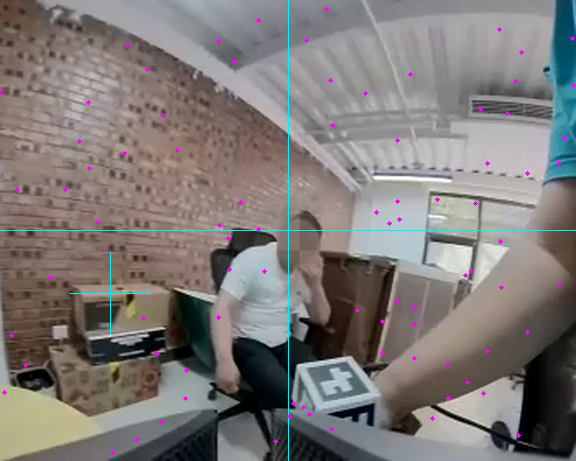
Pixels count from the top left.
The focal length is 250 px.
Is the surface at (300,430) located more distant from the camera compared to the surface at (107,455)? Yes
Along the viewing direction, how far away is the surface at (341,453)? 0.056 m
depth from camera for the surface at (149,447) 0.051 m
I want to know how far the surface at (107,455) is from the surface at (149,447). 0.014 m
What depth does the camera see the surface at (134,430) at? 0.060 m
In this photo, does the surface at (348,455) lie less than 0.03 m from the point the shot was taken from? No
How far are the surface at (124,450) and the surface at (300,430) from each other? 0.064 m
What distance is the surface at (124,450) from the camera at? 0.046 m
